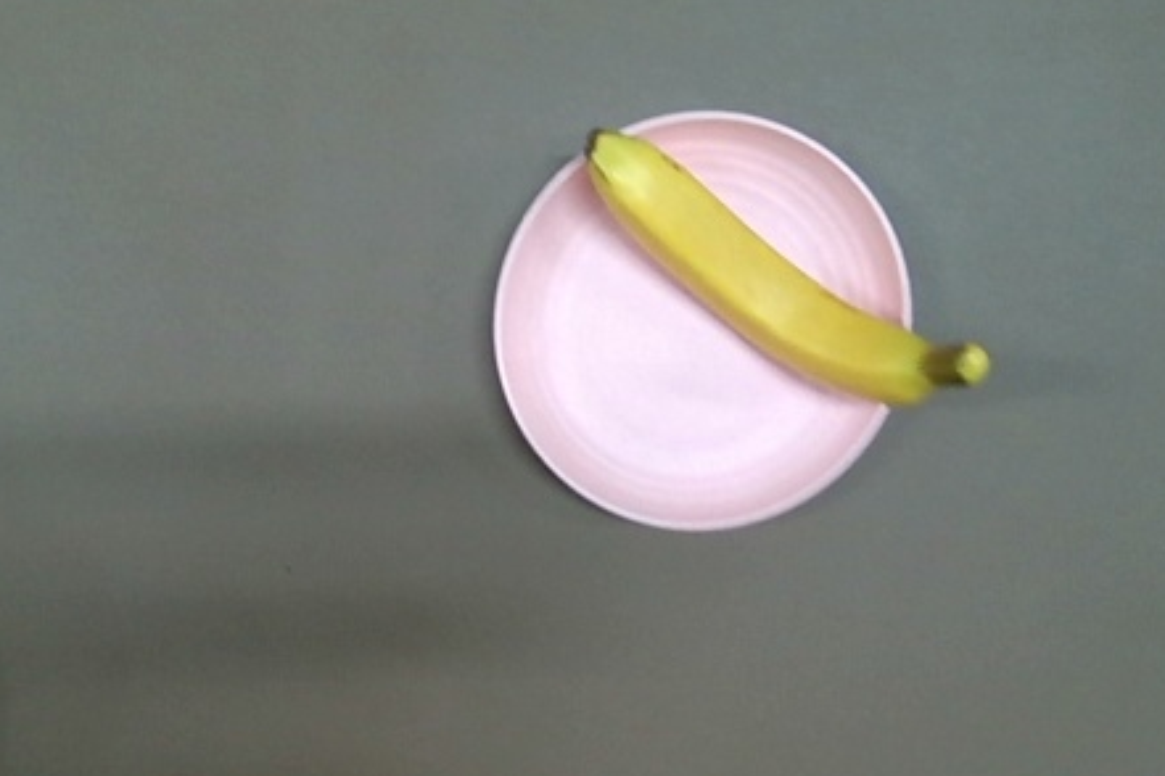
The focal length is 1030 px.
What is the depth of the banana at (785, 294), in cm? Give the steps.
True size ≈ 18.8 cm
Edge pixels: (589, 173), (937, 389)
Size in pixels = √((937 - 589)² + (389 - 173)²) = 410 px
Depth = focal length · true size / size in pixels = 1030 · 18.8 / 410 = 47.2 cm
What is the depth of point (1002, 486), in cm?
51.5
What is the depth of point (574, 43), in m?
0.489
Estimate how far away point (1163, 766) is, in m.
0.536
